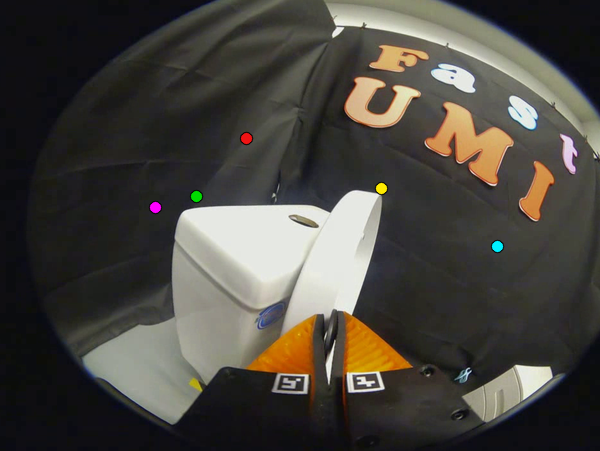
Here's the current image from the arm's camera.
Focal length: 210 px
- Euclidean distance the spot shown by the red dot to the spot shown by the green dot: 0.498 m.
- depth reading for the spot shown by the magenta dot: 0.942 m.
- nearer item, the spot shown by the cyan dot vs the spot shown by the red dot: The spot shown by the cyan dot.
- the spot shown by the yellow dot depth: 0.984 m.
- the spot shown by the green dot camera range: 1.121 m.
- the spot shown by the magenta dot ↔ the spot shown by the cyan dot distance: 1.817 m.
